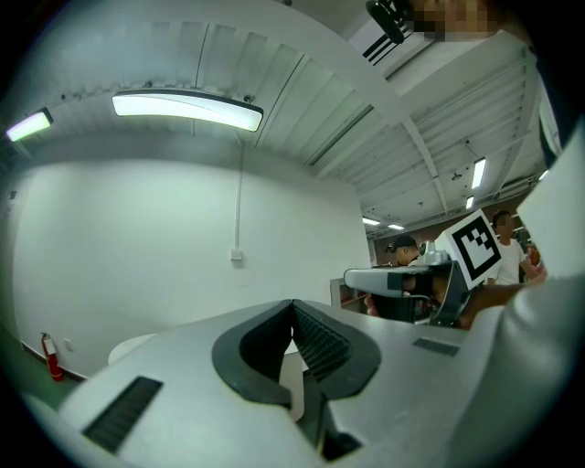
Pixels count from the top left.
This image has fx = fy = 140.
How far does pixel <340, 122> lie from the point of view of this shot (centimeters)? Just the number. 116.5
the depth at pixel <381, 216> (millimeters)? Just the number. 3941
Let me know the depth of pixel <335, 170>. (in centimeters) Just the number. 196.2
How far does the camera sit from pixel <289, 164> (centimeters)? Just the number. 161.8
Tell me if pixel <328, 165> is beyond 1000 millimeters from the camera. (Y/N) Y
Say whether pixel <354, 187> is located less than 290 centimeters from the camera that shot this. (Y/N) Y
